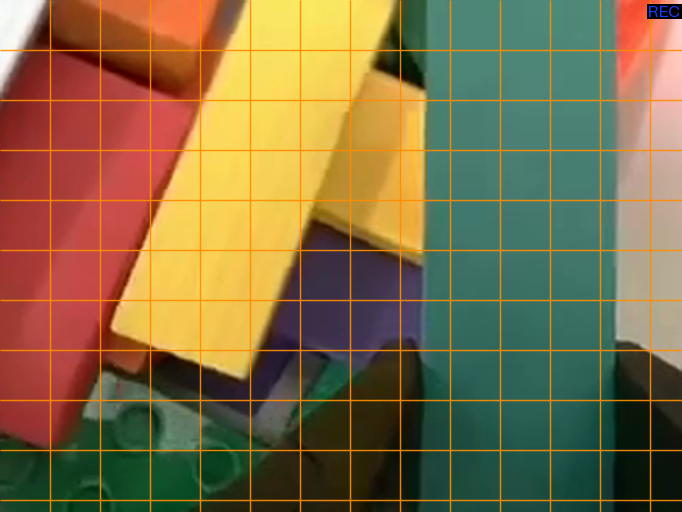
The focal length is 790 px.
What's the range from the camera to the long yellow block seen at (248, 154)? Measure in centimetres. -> about 13.5 cm
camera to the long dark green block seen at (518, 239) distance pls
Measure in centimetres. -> about 9.7 cm
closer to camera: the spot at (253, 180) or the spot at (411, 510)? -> the spot at (411, 510)
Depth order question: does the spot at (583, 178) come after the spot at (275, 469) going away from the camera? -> yes
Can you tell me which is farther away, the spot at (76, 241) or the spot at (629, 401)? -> the spot at (76, 241)
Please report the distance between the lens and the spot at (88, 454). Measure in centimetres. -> about 14.6 cm
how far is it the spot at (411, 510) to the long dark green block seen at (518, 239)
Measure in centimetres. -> about 3.5 cm
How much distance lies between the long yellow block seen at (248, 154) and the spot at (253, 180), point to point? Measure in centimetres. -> about 0.5 cm
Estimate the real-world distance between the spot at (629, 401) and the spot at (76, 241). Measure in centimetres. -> about 9.0 cm
